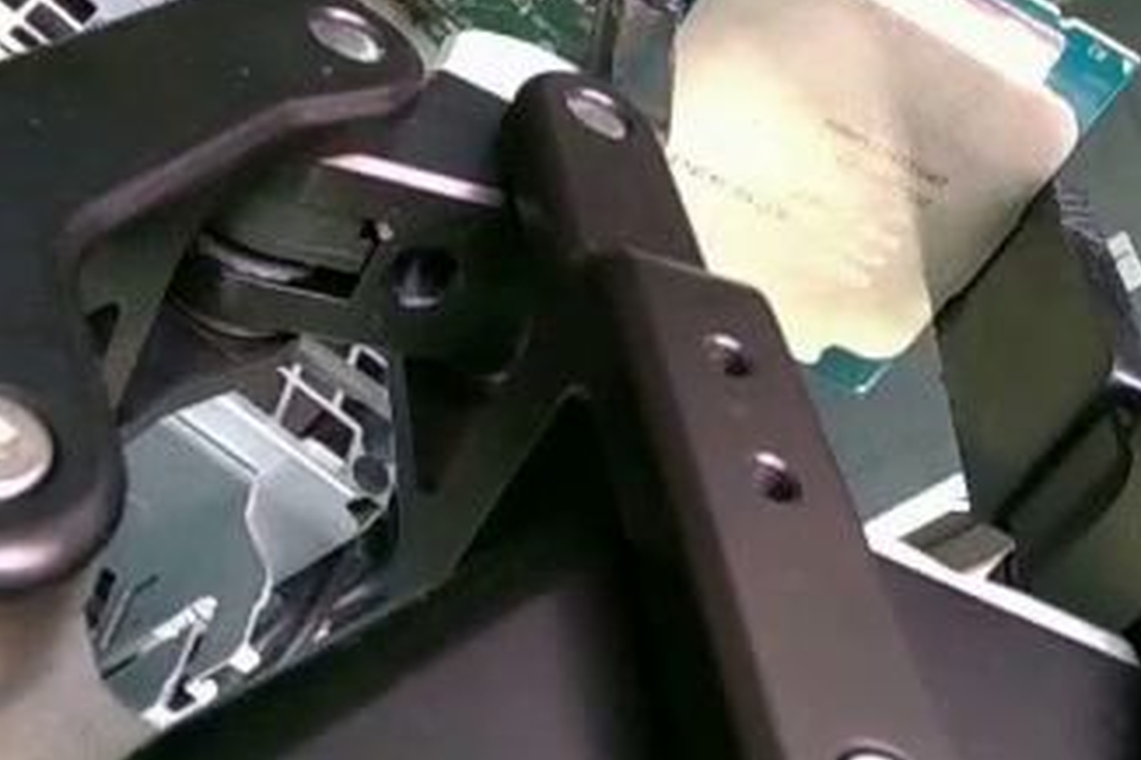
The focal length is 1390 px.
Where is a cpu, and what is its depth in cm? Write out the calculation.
Position in the image: (883, 169)
Edges: (676, 36), (1006, 228)
Size in pixels = √((1006 − 676)² + (228 − 36)²) = 382 px
True size ≈ 4.2 cm
Depth = focal length × true size / size in pixels = 1390 × 4.2 / 382 = 15.3 cm
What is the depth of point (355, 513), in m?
0.337
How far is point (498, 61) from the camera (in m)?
0.124
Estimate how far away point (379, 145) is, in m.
0.103
